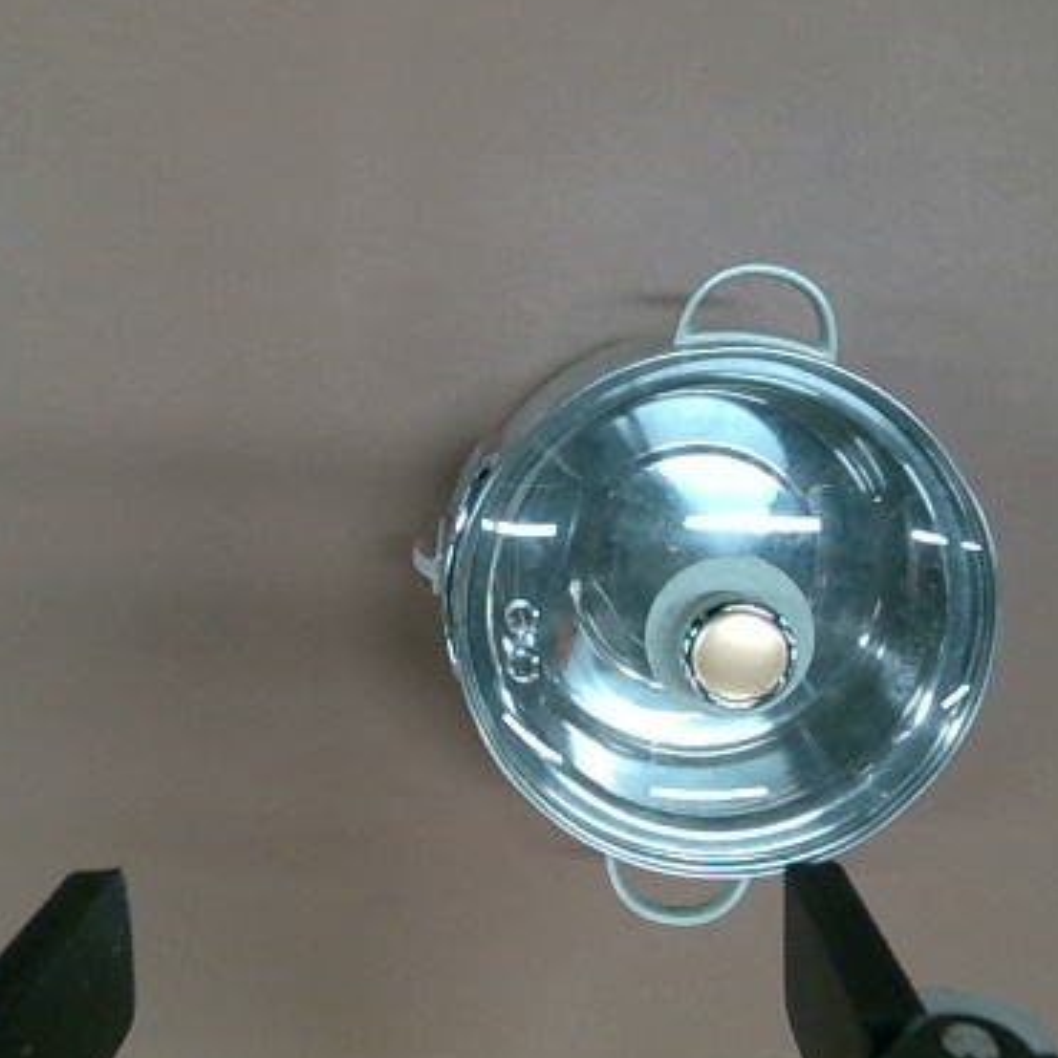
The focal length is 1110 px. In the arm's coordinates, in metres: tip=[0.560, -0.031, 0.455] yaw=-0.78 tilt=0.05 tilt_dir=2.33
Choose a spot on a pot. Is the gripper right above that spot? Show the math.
Pot: pixel (712, 563)
Spot straight below the gripper: (542, 514)
Error right in the picture ≈ 0.072 m
Error up in the picture ≈ -0.009 m
Picture right, in the arm's axes = (cos(yaw), sin(yaw)) = (cos(-0.78), sin(-0.78)) = (0.711, -0.703)
Picture up, in the arm's axes = (-sin(yaw), cos(yaw)) = (0.703, 0.711)
Move = error right × picture right + error up × picture up = 0.072 × (0.711, -0.703) + (-0.009) × (0.703, 0.711) = (0.045, -0.057) m
Target = tip + move = (0.560, -0.031) + (0.045, -0.057) = (0.605, -0.088) m
Length of the move = √(0.045² + (-0.057)²) = 0.073 m
Lined up (within 0.02 m)? 0.073 ≥ 0.02, so no
